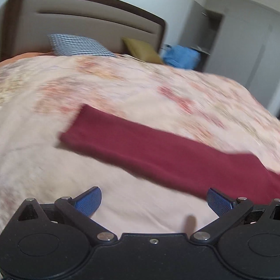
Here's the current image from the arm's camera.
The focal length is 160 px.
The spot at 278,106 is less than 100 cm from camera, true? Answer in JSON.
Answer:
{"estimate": false}
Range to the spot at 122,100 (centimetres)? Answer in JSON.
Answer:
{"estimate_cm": 35.3}
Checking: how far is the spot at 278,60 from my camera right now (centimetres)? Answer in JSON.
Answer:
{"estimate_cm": 163.8}
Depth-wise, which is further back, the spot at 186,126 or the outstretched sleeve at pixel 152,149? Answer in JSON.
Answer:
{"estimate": "spot at 186,126"}
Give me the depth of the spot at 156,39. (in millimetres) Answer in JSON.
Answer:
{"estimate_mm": 1698}
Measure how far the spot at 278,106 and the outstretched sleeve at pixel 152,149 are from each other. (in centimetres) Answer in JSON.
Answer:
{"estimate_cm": 278.5}
